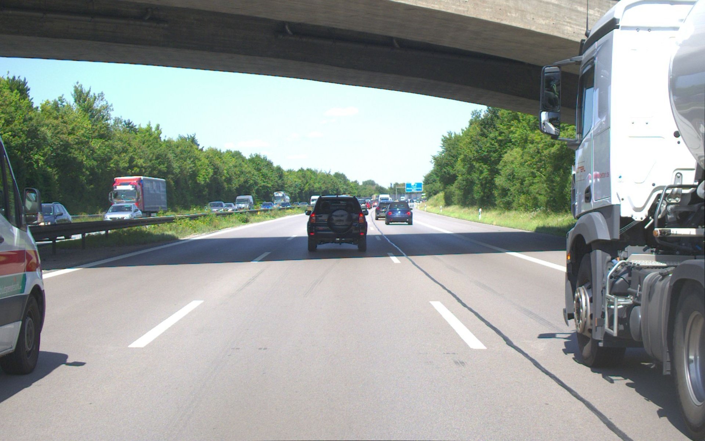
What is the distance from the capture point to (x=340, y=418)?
28.9 ft

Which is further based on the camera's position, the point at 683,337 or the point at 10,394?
the point at 10,394

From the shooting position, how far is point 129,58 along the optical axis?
41.0m

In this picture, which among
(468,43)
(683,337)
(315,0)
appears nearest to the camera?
(683,337)

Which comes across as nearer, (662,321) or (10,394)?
(662,321)

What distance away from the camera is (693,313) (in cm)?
836

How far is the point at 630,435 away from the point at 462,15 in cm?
2469

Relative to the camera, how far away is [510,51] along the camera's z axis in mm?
39088

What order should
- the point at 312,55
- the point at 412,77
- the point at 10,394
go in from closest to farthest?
1. the point at 10,394
2. the point at 312,55
3. the point at 412,77

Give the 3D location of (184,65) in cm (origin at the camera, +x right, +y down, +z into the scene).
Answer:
(-571, -513, 4325)

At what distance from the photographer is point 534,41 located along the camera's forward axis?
119 feet

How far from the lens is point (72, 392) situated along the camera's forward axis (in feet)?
32.4

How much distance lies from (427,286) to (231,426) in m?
13.8

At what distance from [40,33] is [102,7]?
2174 mm

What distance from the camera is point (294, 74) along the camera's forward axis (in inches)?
1825

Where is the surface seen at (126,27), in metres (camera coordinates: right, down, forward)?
(-6.44, -5.39, 36.29)

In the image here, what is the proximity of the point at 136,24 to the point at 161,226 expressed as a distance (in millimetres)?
14622

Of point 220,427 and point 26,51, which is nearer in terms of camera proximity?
point 220,427

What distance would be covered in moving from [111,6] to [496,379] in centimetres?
2738

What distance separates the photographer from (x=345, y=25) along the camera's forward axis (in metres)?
35.0

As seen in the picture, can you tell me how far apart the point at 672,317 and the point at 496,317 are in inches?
286

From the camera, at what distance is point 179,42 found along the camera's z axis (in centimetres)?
3747

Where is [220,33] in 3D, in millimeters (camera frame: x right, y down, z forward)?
(-3979, -5537, 38550)
